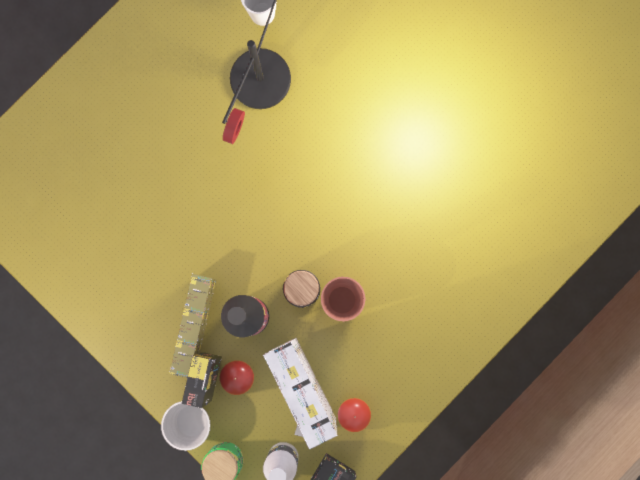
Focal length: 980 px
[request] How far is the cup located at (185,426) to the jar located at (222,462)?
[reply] approx. 15 cm
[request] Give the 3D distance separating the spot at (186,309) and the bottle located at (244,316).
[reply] approx. 25 cm
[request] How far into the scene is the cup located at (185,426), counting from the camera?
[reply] approx. 191 cm
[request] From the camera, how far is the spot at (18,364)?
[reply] approx. 275 cm
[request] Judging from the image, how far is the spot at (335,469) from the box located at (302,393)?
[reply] approx. 28 cm
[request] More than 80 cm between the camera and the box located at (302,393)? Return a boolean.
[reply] true
